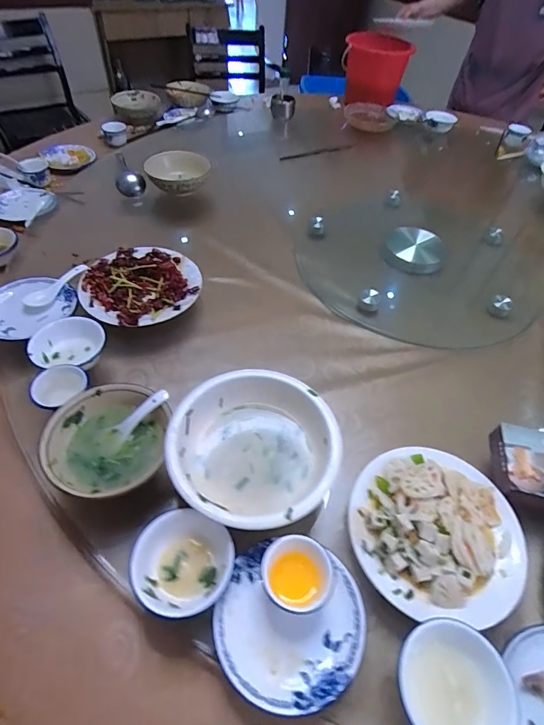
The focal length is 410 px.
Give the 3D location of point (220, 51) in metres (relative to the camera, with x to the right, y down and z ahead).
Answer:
(-0.278, -1.698, 2.196)

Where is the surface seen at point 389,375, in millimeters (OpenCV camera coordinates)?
(218, 23, 750)

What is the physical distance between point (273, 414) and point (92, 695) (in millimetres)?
372

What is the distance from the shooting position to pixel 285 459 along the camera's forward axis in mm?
551

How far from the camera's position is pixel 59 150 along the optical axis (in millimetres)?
1171

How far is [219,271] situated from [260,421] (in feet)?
1.473

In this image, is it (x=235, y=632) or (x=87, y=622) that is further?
(x=87, y=622)

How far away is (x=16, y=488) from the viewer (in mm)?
565

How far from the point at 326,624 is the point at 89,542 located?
1.030ft

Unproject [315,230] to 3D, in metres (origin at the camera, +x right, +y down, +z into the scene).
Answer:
(0.106, -0.326, 0.997)

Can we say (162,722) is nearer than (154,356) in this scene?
Yes

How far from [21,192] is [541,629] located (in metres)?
1.294

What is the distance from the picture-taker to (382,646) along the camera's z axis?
0.487 meters

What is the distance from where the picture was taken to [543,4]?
1.371 m

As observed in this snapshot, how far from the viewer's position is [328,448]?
0.537 meters

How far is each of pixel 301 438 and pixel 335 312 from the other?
37.0 centimetres

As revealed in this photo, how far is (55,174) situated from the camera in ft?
3.626

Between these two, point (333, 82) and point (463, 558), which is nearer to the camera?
point (463, 558)

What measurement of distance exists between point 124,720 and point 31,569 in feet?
0.665

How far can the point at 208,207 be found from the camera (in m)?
1.061

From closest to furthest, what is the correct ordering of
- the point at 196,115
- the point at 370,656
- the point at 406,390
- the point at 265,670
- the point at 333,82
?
the point at 265,670 < the point at 370,656 < the point at 406,390 < the point at 196,115 < the point at 333,82

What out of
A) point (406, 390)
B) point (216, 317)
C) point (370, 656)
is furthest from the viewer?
point (216, 317)

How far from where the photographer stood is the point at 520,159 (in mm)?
1361
